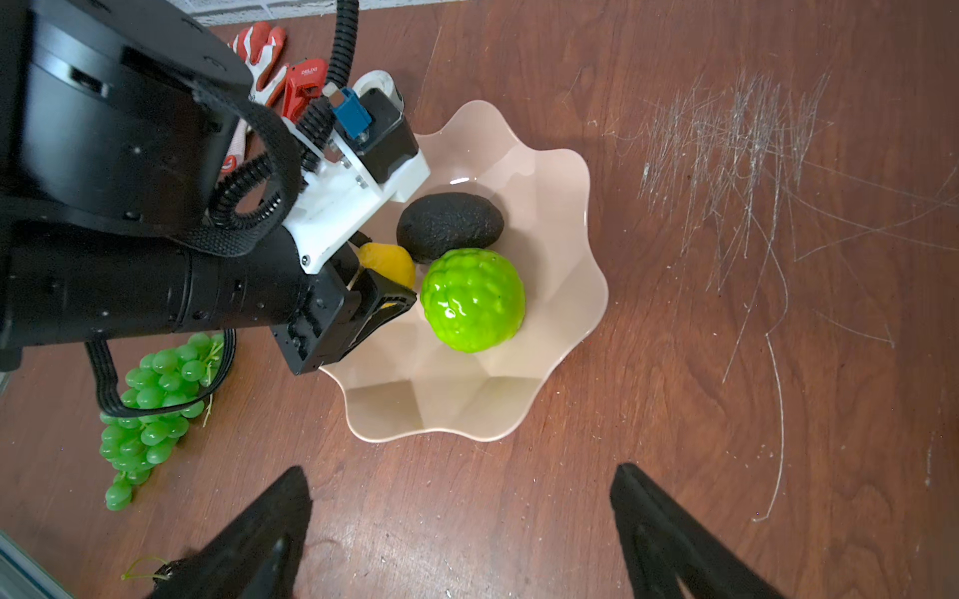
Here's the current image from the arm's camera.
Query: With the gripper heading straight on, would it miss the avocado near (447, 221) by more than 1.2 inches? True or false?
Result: false
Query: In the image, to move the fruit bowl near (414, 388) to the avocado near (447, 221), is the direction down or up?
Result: up
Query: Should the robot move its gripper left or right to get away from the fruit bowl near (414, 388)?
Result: right
